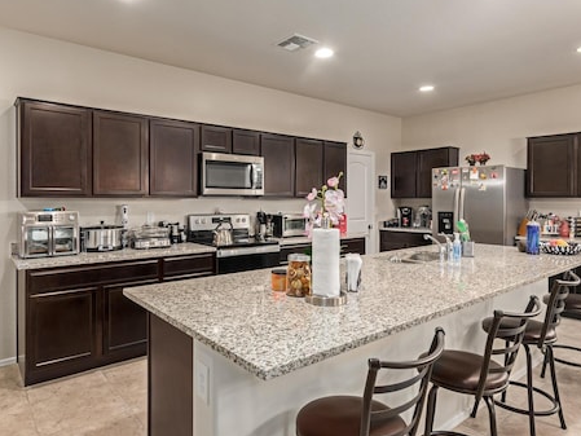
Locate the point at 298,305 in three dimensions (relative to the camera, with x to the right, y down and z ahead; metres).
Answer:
(0.03, 0.38, 1.79)

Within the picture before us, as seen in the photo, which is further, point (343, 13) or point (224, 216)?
point (224, 216)

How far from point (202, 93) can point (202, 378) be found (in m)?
3.70

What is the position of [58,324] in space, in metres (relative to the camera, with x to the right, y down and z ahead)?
(-1.76, 0.80, 3.04)

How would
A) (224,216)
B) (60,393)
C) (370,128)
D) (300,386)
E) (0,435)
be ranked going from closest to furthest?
(300,386) < (0,435) < (60,393) < (224,216) < (370,128)

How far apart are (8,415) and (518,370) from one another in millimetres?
3673

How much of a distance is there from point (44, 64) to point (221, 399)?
3.39 meters

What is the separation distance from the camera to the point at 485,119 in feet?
20.0

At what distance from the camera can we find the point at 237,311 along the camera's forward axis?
1690 millimetres

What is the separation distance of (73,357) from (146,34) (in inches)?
107

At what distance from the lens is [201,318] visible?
157 cm

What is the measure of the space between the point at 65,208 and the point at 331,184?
109 inches

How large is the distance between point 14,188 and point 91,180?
0.61 metres

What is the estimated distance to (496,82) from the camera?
16.5 feet

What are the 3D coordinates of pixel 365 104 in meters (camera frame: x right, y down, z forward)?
(1.12, -1.73, 6.17)

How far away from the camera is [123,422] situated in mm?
2558

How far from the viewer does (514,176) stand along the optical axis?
531 centimetres

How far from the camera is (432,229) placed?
5988 millimetres

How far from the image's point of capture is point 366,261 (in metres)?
3.01

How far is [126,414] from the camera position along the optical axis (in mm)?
2648

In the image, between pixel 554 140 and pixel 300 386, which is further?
pixel 554 140

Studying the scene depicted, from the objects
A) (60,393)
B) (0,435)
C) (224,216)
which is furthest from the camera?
(224,216)

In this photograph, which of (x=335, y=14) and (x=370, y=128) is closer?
(x=335, y=14)
